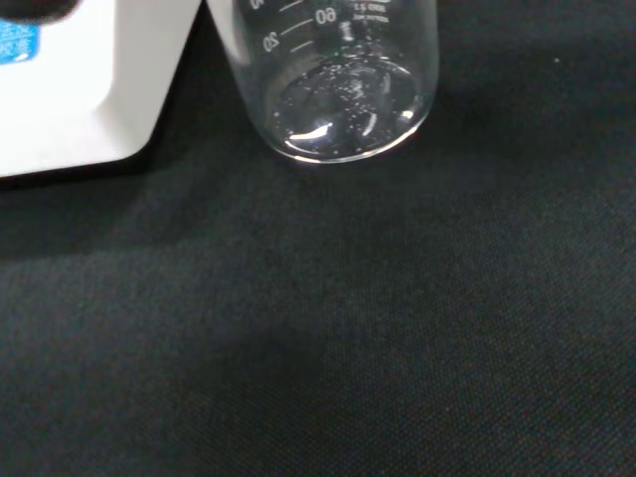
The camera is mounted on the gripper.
### Which one is closer up, the spot at pixel column 68, row 431 or the spot at pixel column 265, row 249? Answer in JSON.
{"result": "spot at pixel column 68, row 431"}

### Which one is closer up, the spot at pixel column 380, row 301 or the spot at pixel column 614, row 96? Answer in JSON.
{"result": "spot at pixel column 380, row 301"}

### Estimate depth: the spot at pixel column 21, row 146. Answer in cm. Answer in JSON.
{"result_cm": 15.0}

### I'd like the distance from the camera to the spot at pixel column 107, row 316. Answer in cm. Answer in JSON.
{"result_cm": 13.2}

### Check whether the distance from the camera to the spot at pixel column 51, row 327 exceeds 6 cm. Answer in JSON.
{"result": true}

### Tell me how far it is between the spot at pixel column 265, row 249 and the spot at pixel column 107, row 316. Answer in cm. Answer in JSON.
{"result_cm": 3.7}

